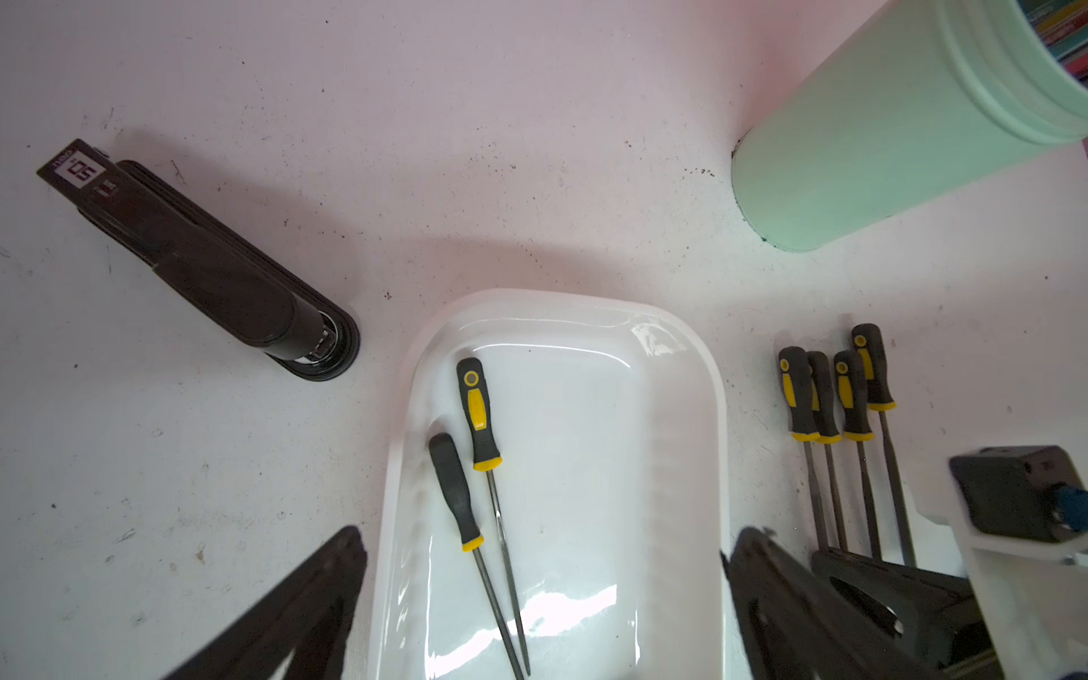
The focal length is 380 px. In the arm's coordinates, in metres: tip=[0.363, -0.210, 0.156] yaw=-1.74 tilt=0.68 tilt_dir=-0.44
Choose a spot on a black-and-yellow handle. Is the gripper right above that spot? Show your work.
Black-and-yellow handle: at (443, 449)
Going straight down, the gripper lands at: (497, 468)
Error right in the image ≈ -0.031 m
Error up in the image ≈ 0.012 m
Image right, in the arm's axes = (cos(yaw), sin(yaw)) = (cos(-1.74), sin(-1.74)) = (-0.168, -0.986)
Image up, in the arm's axes = (-sin(yaw), cos(yaw)) = (0.986, -0.168)
Move = error right × image right + error up × image up = -0.031 × (-0.168, -0.986) + 0.012 × (0.986, -0.168) = (0.017, 0.029) m
New position = tip + move = (0.363, -0.210) + (0.017, 0.029) = (0.380, -0.181) m
Distance to move = √(0.017² + 0.029²) = 0.034 m
Lined up (within 0.02 m)? 0.034 ≥ 0.02, so no
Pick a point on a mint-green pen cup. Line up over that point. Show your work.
Mint-green pen cup: at (942, 95)
Going straight down, the gripper lands at: (497, 468)
Error right in the image ≈ 0.186 m
Error up in the image ≈ 0.164 m
Image right, in the arm's axes = (cos(yaw), sin(yaw)) = (cos(-1.74), sin(-1.74)) = (-0.168, -0.986)
Image up, in the arm's axes = (-sin(yaw), cos(yaw)) = (0.986, -0.168)
Move = error right × image right + error up × image up = 0.186 × (-0.168, -0.986) + 0.164 × (0.986, -0.168) = (0.130, -0.211) m
New position = tip + move = (0.363, -0.210) + (0.130, -0.211) = (0.493, -0.421) m
Distance to move = √(0.130² + (-0.211)²) = 0.248 m
Already lined up (within 0.02 m)? 0.248 ≥ 0.02, so no
